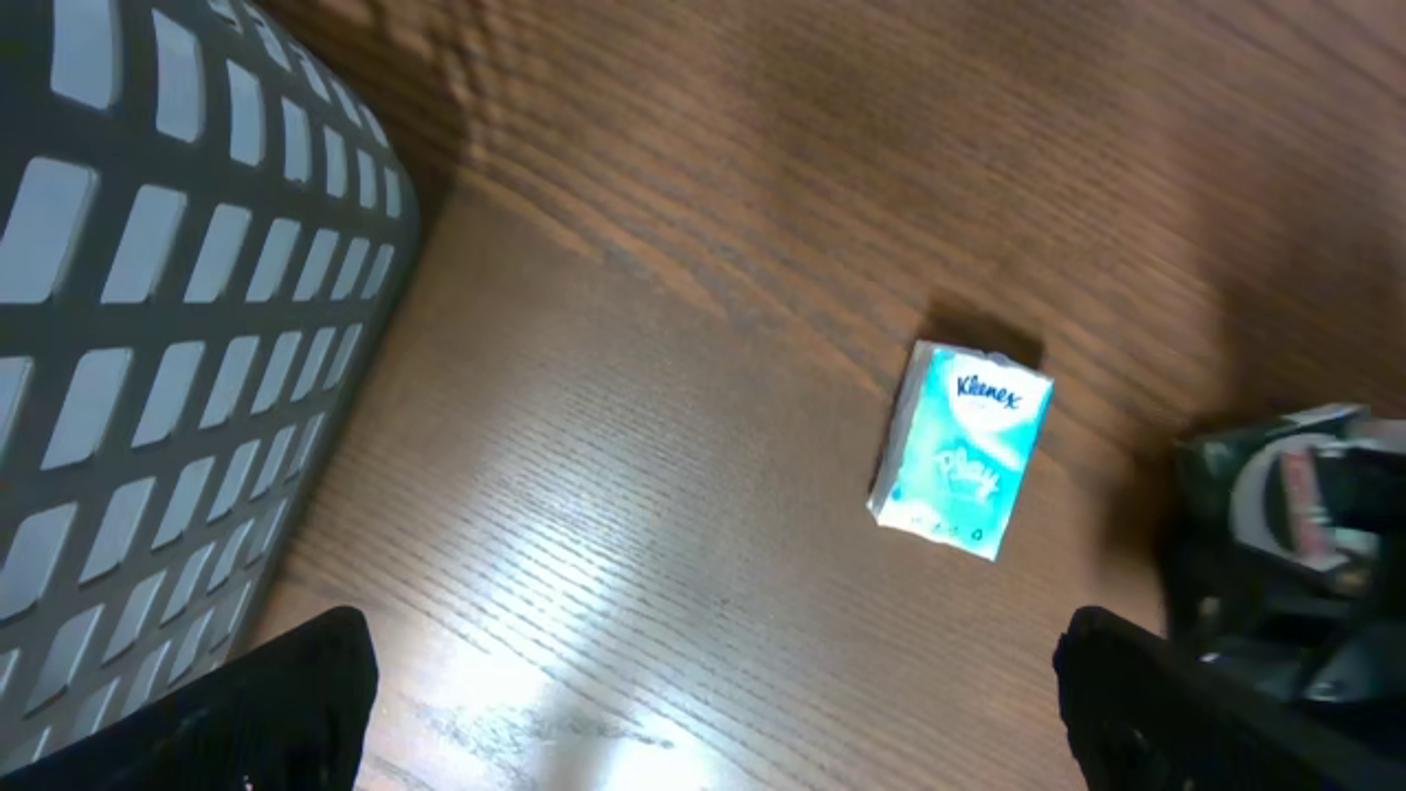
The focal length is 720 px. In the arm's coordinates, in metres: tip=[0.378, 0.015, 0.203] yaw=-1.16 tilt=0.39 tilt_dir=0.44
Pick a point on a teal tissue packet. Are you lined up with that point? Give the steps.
Teal tissue packet: at (974, 398)
Where the gripper would land: (711, 440)
Error right in the image ≈ 0.100 m
Error up in the image ≈ 0.023 m
Image right, in the arm's axes = (cos(yaw), sin(yaw)) = (cos(-1.16), sin(-1.16)) = (0.399, -0.917)
Image up, in the arm's axes = (-sin(yaw), cos(yaw)) = (0.917, 0.399)
Move = error right × image right + error up × image up = 0.100 × (0.399, -0.917) + 0.023 × (0.917, 0.399) = (0.061, -0.083) m
Target = tip + move = (0.378, 0.015) + (0.061, -0.083) = (0.439, -0.068) m
Length of the move = √(0.061² + (-0.083)²) = 0.103 m
Lined up (within 0.02 m)? 0.103 ≥ 0.02, so no
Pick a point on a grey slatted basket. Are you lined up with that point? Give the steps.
Grey slatted basket: at (211, 218)
Where the gripper would land: (711, 440)
Error right in the image ≈ -0.109 m
Error up in the image ≈ 0.067 m
Image right, in the arm's axes = (cos(yaw), sin(yaw)) = (cos(-1.16), sin(-1.16)) = (0.399, -0.917)
Image up, in the arm's axes = (-sin(yaw), cos(yaw)) = (0.917, 0.399)
Move = error right × image right + error up × image up = -0.109 × (0.399, -0.917) + 0.067 × (0.917, 0.399) = (0.018, 0.127) m
Target = tip + move = (0.378, 0.015) + (0.018, 0.127) = (0.396, 0.142) m
Length of the move = √(0.018² + 0.127²) = 0.128 m
Lined up (within 0.02 m)? 0.128 ≥ 0.02, so no
